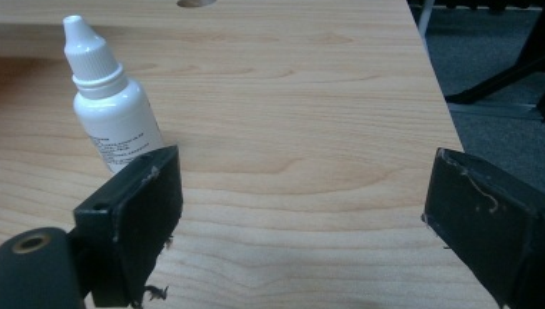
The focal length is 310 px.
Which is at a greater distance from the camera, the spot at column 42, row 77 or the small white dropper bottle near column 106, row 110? the spot at column 42, row 77
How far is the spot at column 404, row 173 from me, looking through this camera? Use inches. 6.5 in
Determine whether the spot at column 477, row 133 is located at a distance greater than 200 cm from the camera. nope
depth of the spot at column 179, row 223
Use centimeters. 14.9 cm
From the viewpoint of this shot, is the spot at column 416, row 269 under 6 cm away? nope
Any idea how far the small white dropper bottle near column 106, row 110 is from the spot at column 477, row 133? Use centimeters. 113.2 cm
